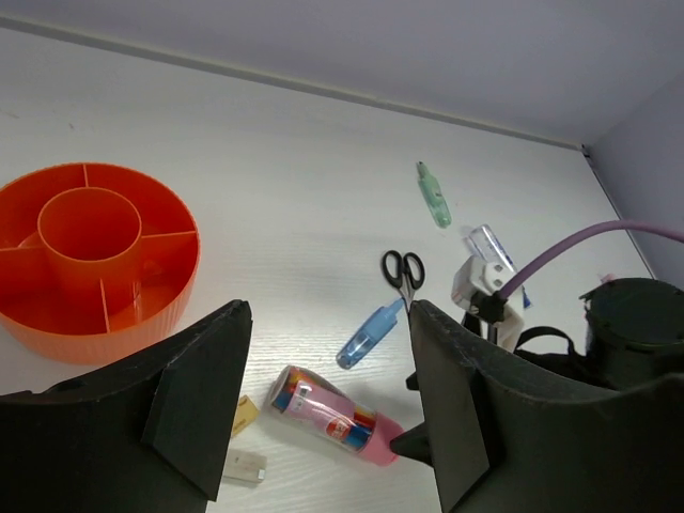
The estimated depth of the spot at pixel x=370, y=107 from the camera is 26.3 inches.
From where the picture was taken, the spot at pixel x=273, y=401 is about 14.2 inches away.
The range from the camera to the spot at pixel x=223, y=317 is 4.8 inches.
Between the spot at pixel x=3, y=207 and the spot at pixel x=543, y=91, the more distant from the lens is the spot at pixel x=543, y=91.
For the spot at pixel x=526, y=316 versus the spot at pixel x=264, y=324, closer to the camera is the spot at pixel x=264, y=324.
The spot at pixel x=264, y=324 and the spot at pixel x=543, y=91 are 26.7 inches apart.
